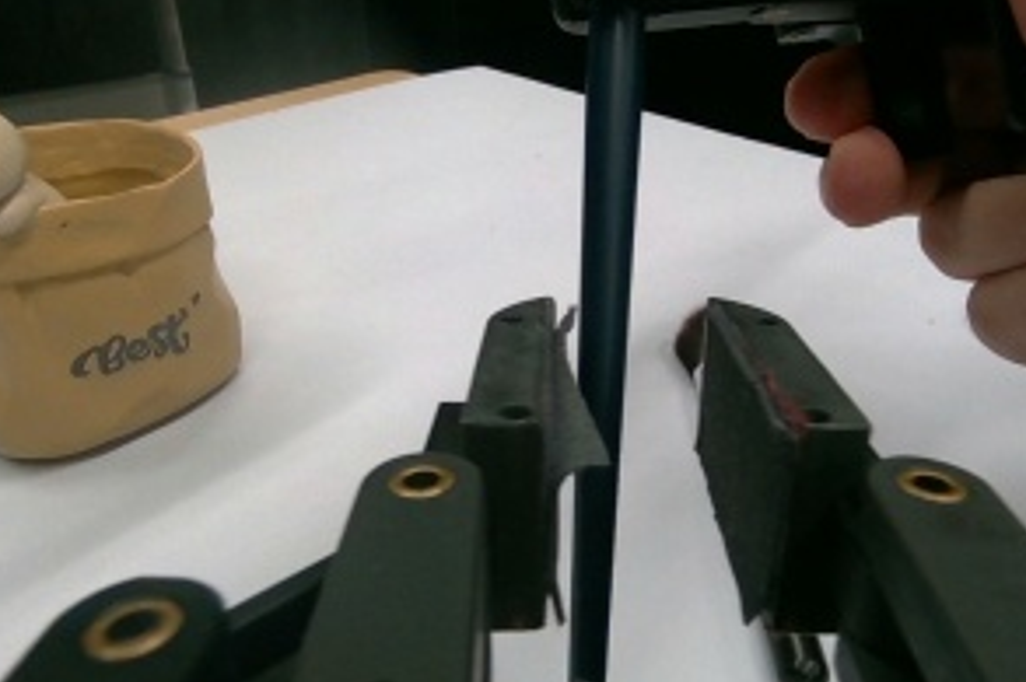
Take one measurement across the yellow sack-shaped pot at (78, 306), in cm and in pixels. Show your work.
Actual size ≈ 10.0 cm
Edges: (33, 131), (105, 442)
Size in pixels = sqrt((105 - 33)^2 + (442 - 131)^2) = 319 px
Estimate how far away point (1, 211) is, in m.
0.181
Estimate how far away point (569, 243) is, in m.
0.363
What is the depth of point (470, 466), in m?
0.073
